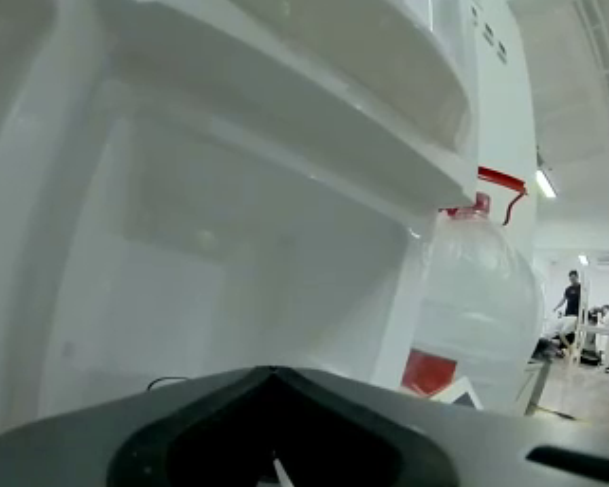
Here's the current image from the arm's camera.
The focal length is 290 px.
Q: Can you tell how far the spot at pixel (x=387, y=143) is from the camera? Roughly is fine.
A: 17 centimetres
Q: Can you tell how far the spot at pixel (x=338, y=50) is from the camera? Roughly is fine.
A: 13 centimetres
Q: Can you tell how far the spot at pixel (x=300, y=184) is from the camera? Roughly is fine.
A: 19 centimetres
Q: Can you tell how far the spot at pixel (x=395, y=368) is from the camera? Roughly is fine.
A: 24 centimetres
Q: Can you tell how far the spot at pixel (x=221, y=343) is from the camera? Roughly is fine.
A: 32 centimetres
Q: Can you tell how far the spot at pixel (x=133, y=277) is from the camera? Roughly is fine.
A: 26 centimetres
